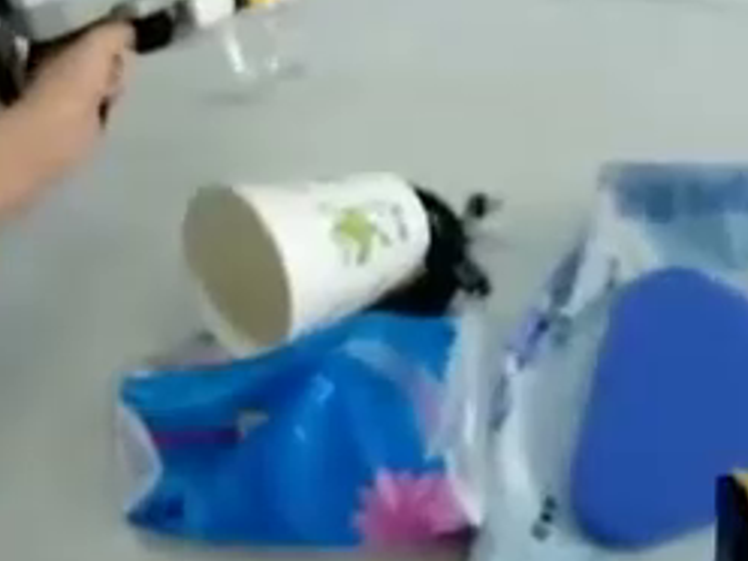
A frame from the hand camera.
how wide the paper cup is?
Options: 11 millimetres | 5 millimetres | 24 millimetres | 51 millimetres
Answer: 51 millimetres
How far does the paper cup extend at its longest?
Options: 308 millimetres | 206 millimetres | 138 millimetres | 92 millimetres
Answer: 92 millimetres
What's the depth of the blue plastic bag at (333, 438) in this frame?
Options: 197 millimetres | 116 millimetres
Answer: 197 millimetres
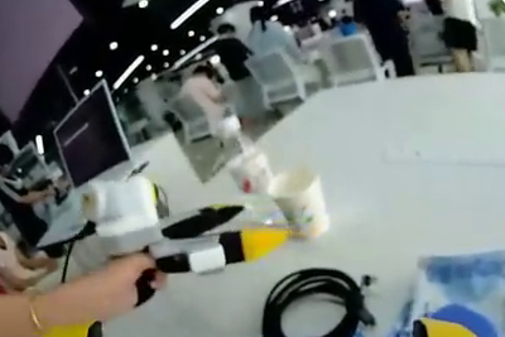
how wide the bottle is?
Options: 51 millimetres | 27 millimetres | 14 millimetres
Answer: 51 millimetres
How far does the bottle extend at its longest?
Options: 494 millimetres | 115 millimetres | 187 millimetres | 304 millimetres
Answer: 115 millimetres
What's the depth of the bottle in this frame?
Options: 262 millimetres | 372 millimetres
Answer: 372 millimetres
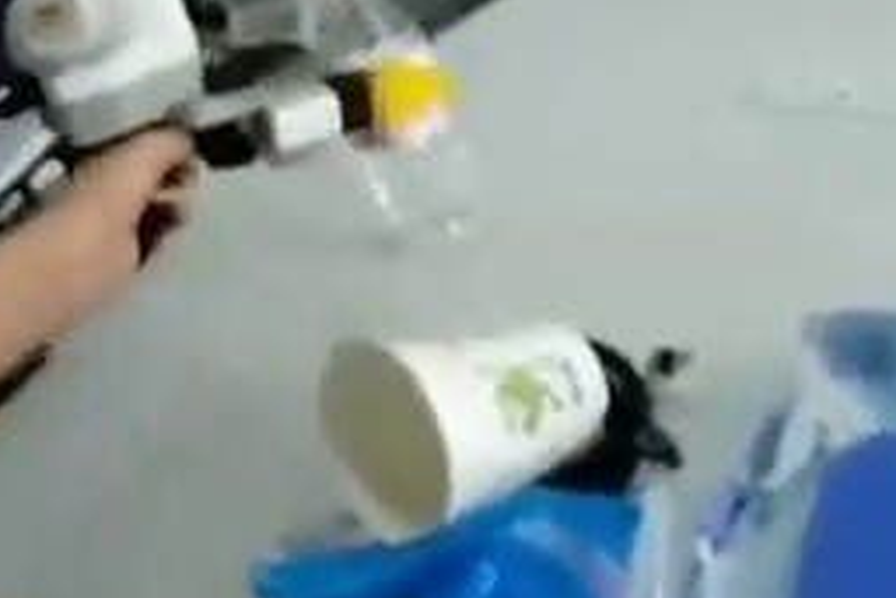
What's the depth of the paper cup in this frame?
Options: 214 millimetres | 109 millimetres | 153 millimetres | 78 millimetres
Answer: 214 millimetres
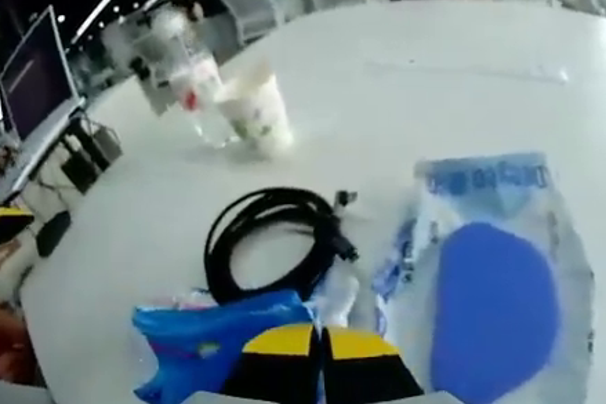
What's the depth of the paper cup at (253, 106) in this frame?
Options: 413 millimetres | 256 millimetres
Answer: 256 millimetres
